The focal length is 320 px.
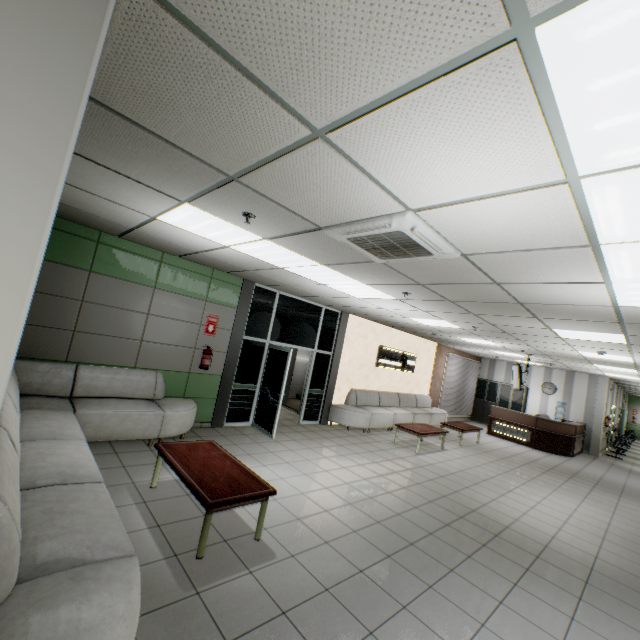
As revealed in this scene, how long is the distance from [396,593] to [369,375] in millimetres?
7546

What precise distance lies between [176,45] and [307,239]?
2288mm

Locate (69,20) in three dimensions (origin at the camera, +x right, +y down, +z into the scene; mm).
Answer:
(-800, -957, 1022)

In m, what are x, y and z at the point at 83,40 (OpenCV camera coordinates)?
(-0.78, -0.92, 1.05)

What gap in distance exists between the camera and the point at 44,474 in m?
2.68

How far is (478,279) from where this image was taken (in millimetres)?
3814

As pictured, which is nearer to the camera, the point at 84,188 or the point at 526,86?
the point at 526,86

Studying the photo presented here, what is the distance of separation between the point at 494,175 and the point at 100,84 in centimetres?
225

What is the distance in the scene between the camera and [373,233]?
114 inches

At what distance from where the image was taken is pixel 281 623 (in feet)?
8.05

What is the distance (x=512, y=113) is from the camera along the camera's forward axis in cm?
140

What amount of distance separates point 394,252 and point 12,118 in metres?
2.89

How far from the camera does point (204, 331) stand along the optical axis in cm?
662

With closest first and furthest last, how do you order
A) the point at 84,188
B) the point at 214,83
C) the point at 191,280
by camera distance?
the point at 214,83
the point at 84,188
the point at 191,280

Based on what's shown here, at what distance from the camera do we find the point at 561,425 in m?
11.7

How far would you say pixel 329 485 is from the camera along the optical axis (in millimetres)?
5125

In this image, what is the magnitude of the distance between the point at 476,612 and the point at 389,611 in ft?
2.94

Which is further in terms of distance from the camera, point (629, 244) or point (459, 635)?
point (459, 635)

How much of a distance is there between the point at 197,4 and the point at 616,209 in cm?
242

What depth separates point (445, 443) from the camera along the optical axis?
9867 millimetres

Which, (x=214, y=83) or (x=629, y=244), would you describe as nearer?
(x=214, y=83)

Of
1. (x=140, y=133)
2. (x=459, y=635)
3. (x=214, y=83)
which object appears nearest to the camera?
(x=214, y=83)

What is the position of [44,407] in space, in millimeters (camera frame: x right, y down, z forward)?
(-3706, 1177, 4305)
